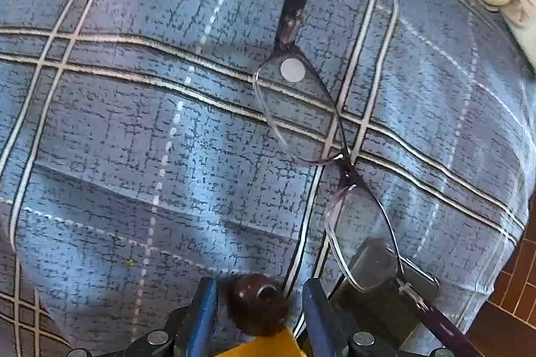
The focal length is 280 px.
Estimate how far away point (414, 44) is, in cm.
11.7
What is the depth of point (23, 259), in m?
0.093
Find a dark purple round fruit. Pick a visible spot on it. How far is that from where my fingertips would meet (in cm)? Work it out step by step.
Where the fingertips would meet: at (261, 288), depth ≈ 12.9 cm
Dark purple round fruit: at (258, 308), depth ≈ 11.7 cm
Forward = object depth - fingertip depth = 11.7 - 12.9 = -1.2 cm
Right of the fingertips ≈ -0.1 cm
Down from the fingertips ≈ 0.5 cm
Distance = √(forward² + right² + down²) = √((-1.2)² + (-0.1)² + 0.5²) = 1.3 cm
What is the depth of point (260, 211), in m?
0.123
